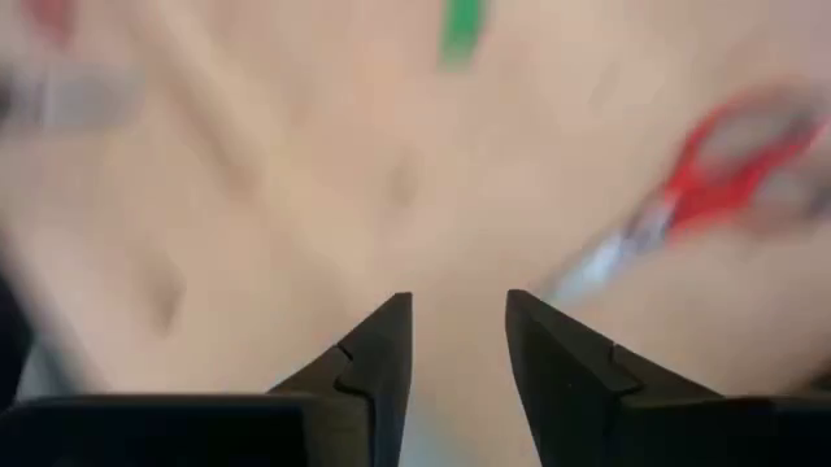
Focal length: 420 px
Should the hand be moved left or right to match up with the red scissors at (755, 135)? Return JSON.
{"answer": "right"}

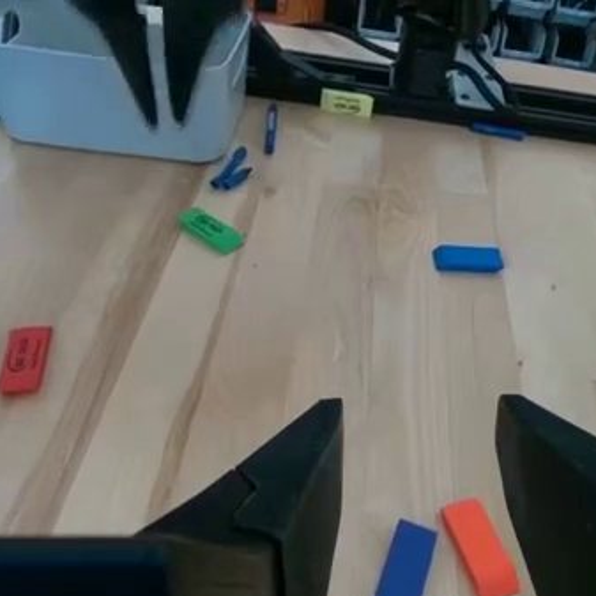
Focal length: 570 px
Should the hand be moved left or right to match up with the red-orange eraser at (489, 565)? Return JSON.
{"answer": "right"}

